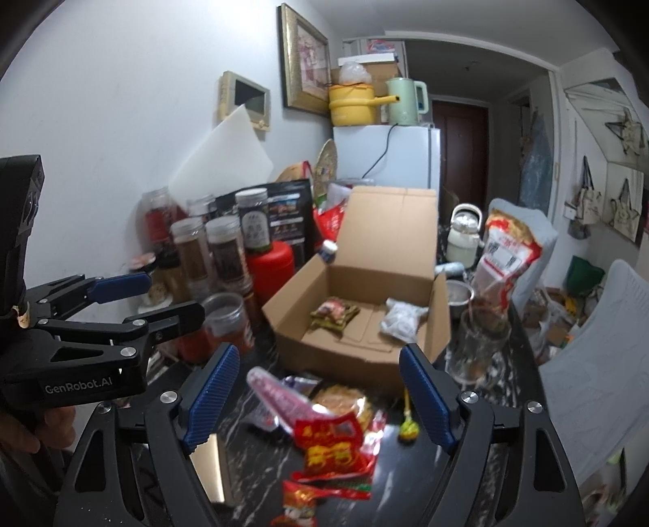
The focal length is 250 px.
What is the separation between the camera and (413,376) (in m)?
0.099

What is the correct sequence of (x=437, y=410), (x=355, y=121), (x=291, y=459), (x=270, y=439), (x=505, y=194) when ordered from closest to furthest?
1. (x=437, y=410)
2. (x=291, y=459)
3. (x=270, y=439)
4. (x=355, y=121)
5. (x=505, y=194)

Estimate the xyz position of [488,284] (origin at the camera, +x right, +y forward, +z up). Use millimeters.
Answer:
(341, 420, -16)

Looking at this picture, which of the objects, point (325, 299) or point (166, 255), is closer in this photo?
point (166, 255)

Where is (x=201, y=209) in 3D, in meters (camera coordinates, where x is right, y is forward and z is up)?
(-0.220, 0.417, 0.125)

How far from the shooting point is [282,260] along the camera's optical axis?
47.5 cm

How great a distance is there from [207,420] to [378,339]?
1.365ft

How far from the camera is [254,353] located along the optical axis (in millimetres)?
447

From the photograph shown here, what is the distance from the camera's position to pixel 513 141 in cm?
208.9

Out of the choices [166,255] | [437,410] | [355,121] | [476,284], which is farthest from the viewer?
[355,121]

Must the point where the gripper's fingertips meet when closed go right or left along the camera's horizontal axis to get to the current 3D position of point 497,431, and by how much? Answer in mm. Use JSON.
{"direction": "right", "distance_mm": 60}

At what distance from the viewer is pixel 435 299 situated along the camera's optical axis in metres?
0.413

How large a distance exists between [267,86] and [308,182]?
478mm

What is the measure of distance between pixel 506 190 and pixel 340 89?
2.908 m

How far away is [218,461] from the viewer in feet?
0.740

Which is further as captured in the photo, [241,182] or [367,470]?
[241,182]

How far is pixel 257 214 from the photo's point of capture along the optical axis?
42.4 centimetres

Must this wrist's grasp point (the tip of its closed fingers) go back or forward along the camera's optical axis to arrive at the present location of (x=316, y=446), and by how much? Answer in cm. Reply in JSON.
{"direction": "forward", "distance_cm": 12.5}

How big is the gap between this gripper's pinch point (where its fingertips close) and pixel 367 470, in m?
0.219

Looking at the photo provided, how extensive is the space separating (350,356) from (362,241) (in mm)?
310

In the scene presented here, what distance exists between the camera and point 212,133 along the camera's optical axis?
495 millimetres

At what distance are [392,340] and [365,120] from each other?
1.008 m

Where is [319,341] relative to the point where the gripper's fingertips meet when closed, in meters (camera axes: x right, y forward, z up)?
(-0.001, 0.339, -0.087)

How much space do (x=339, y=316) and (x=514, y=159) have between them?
3337 mm

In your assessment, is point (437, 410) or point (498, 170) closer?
point (437, 410)

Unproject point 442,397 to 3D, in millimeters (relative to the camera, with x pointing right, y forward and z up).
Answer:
(44, 75, -44)

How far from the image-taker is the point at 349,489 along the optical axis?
21.6 cm
